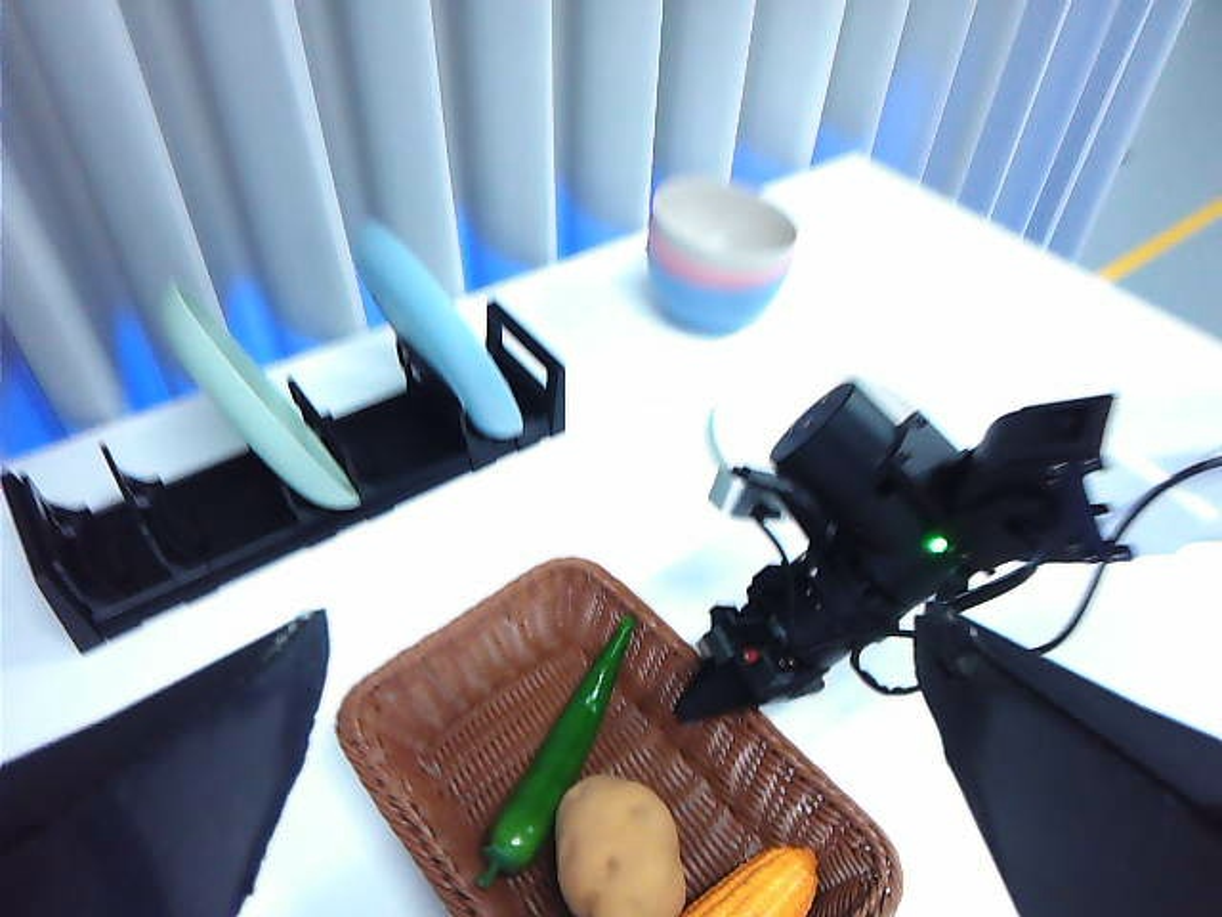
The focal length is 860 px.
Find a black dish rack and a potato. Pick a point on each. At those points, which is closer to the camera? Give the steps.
Black dish rack: at (111, 564), depth ≈ 63.4 cm
Potato: at (617, 835), depth ≈ 45.6 cm
Comparison: 45.6 < 63.4
Closer to the camera: potato
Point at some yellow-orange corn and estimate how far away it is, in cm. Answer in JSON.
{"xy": [774, 883], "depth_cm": 47.3}
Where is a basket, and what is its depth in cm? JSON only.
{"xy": [443, 726], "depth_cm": 56.0}
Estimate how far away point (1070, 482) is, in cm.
37.2
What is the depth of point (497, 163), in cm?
87.4
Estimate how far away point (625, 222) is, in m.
1.01
